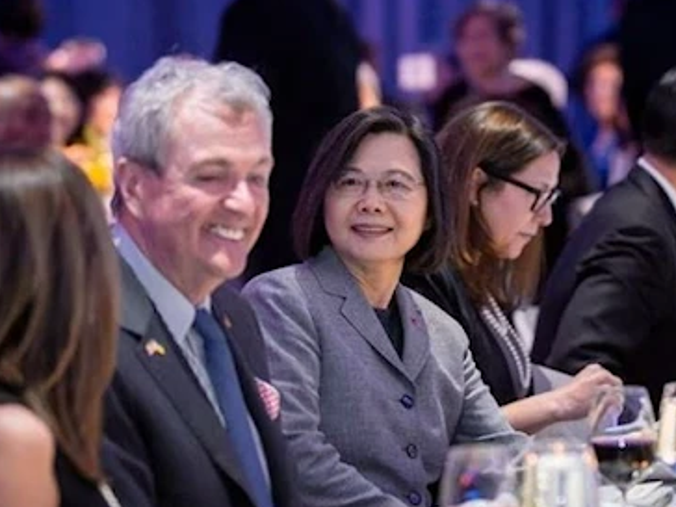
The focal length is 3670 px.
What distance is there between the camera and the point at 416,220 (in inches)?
230

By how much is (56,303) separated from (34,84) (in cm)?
793

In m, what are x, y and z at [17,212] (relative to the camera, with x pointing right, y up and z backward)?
(-0.34, 0.04, -3.86)

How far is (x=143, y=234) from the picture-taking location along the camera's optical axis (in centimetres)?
477

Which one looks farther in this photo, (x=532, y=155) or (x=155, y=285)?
(x=532, y=155)

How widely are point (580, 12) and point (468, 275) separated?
43.0ft

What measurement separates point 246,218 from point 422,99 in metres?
14.1

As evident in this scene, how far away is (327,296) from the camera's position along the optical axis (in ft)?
18.5

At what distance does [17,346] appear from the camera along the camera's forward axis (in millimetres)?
3873

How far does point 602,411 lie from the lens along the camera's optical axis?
464 cm

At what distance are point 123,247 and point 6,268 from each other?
0.89 m

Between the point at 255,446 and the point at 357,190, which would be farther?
the point at 357,190

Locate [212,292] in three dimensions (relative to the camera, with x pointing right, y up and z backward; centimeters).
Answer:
(-17, -5, -496)

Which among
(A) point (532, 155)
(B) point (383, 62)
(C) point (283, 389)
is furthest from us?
(B) point (383, 62)

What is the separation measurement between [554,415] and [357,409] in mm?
795

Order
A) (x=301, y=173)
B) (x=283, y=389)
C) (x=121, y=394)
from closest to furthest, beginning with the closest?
(x=121, y=394)
(x=283, y=389)
(x=301, y=173)

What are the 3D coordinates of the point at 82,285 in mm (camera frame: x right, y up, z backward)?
(-270, -33, -3875)

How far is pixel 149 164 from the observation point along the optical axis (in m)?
4.76

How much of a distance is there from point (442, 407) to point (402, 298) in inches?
8.0

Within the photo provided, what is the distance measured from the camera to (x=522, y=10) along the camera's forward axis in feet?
63.5

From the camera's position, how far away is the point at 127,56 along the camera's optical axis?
18.4m

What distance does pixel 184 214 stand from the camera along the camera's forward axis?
4698 millimetres

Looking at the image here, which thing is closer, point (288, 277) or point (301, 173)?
point (288, 277)
